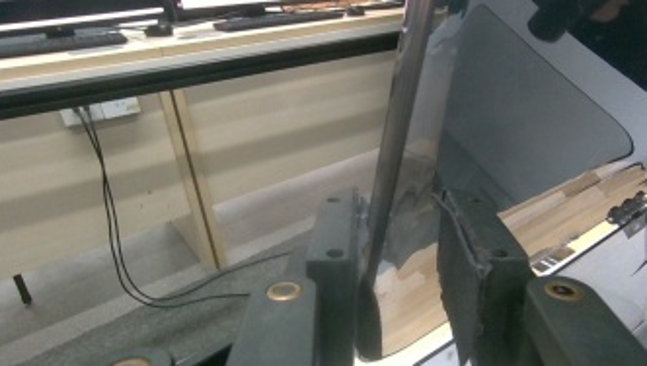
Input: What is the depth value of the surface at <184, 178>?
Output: I'd estimate 128.4 cm.
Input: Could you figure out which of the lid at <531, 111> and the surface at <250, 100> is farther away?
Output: Farther: the surface at <250, 100>
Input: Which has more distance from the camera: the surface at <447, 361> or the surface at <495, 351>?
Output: The surface at <447, 361> is deeper.
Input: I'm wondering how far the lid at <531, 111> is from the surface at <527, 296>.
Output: About 8.7 cm, straight-line.
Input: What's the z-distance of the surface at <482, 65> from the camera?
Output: Roughly 10.5 cm.
